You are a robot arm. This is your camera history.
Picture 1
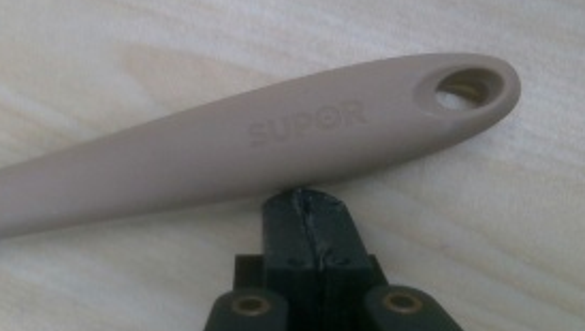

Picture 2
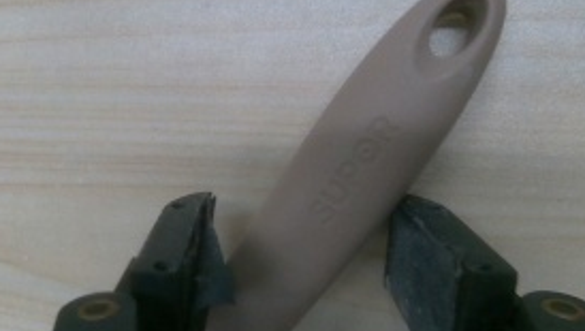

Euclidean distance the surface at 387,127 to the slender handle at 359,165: 9 mm
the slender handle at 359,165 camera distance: 90 mm
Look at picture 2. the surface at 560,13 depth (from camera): 119 mm
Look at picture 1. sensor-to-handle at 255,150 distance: 93 mm
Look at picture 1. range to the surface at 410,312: 66 mm
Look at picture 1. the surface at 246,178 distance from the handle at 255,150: 6 mm
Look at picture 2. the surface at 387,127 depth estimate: 89 mm
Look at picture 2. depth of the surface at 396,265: 94 mm
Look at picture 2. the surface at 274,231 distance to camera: 95 mm
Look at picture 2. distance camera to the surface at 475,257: 73 mm
